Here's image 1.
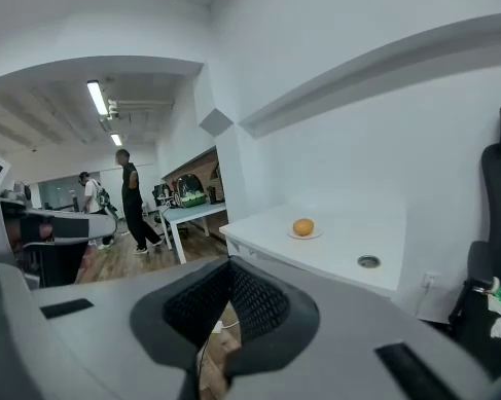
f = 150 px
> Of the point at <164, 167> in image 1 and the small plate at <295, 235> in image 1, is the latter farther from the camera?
No.
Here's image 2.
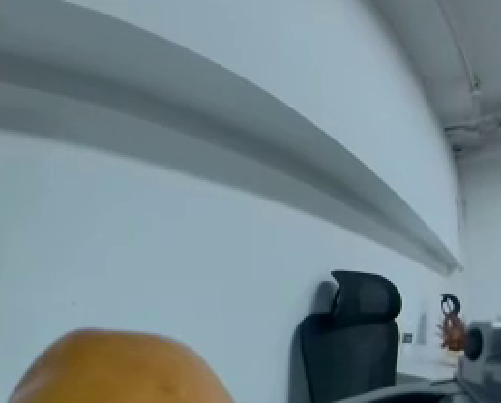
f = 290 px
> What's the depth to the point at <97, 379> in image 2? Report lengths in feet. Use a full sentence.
The point at <97, 379> in image 2 has a depth from the camera of 0.2 ft.
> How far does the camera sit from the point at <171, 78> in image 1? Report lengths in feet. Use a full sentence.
The point at <171, 78> in image 1 lies at roughly 7.0 ft from the camera.
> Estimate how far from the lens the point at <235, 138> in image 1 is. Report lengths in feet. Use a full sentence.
Relative to the camera, the point at <235, 138> in image 1 sits at a depth of 4.0 ft.
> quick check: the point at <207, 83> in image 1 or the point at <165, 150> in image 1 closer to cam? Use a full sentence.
From the camera's viewpoint, the closer of the point at <207, 83> in image 1 and the point at <165, 150> in image 1 is the point at <207, 83> in image 1.
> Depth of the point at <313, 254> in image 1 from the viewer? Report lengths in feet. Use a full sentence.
The picture puts the point at <313, 254> in image 1 at a depth of 1.6 ft.
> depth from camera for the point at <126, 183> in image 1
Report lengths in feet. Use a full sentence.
From where the picture was taken, the point at <126, 183> in image 1 is about 6.7 ft away.
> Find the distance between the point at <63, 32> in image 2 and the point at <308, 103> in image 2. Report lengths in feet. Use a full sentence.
Measured point to point, the point at <63, 32> in image 2 and the point at <308, 103> in image 2 are 1.8 ft apart.
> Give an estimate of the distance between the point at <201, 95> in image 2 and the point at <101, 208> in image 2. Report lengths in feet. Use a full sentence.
The distance separating the point at <201, 95> in image 2 and the point at <101, 208> in image 2 is roughly 1.1 ft.
